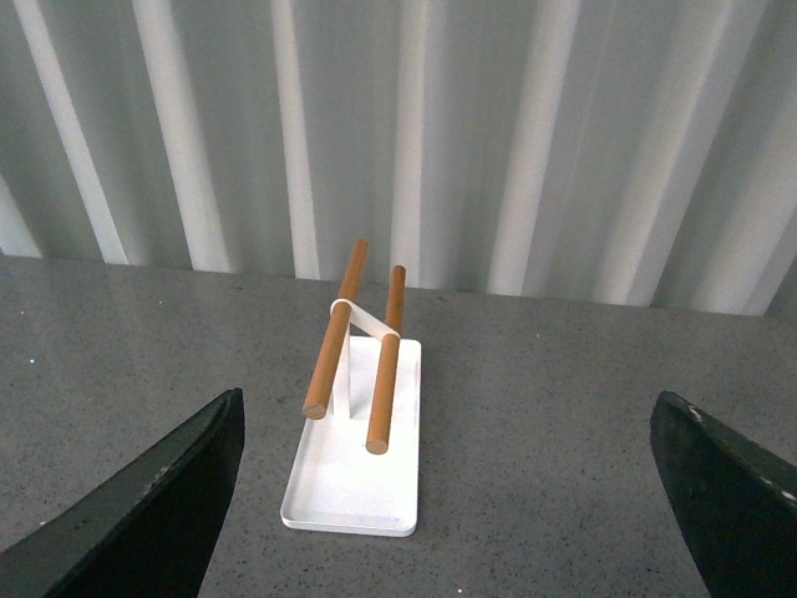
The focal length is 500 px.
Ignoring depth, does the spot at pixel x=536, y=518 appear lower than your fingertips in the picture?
Yes.

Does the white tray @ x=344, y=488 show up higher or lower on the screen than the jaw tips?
The white tray @ x=344, y=488 is lower in the picture.

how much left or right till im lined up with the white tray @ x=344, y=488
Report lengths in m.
It's 0.054 m left.

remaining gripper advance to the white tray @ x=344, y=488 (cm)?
That'd be 20.7 cm.

